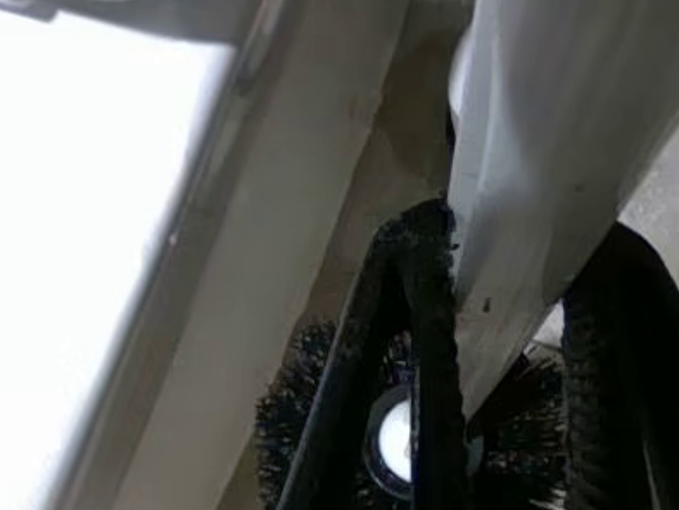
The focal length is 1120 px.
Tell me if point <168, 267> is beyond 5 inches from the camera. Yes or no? yes
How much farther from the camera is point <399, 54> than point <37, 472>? 17 inches
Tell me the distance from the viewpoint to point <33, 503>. 11 inches
